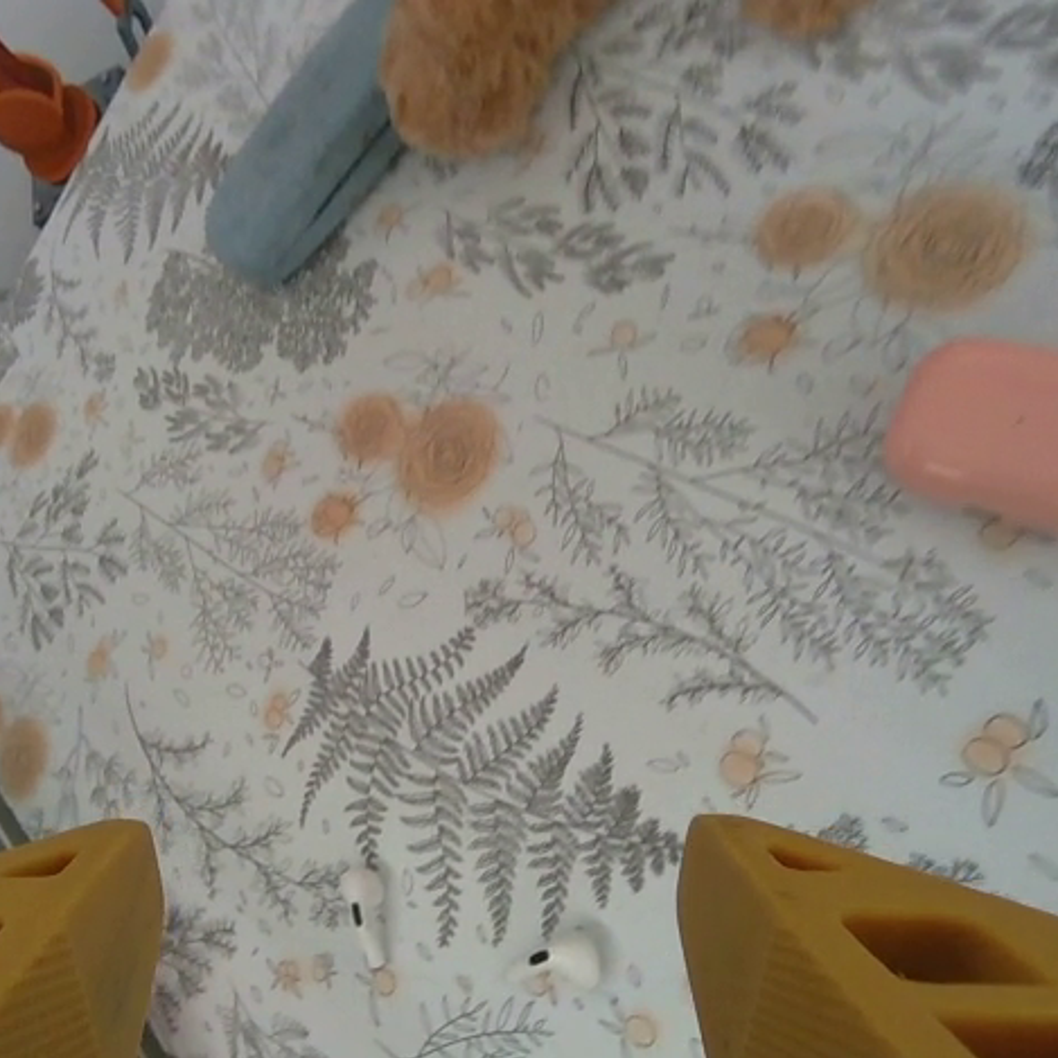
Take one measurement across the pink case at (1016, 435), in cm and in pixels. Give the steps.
Real size ≈ 4.5 cm
Endpoints: (1003, 517), (1031, 346)
Size in pixels = √((1031 − 1003)² + (517 − 346)²) = 173 px
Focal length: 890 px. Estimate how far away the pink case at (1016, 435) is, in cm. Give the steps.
Distance from the camera = focal length × real size ÷ size in pixels = 890 × 4.5 ÷ 173 = 23.2 cm
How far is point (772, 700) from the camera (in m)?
0.256
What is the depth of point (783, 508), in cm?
26.8
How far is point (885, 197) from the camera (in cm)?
27.4
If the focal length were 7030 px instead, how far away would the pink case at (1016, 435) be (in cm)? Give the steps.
Distance from the camera = focal length × real size ÷ size in pixels = 7030 × 4.5 ÷ 173 = 182.9 cm
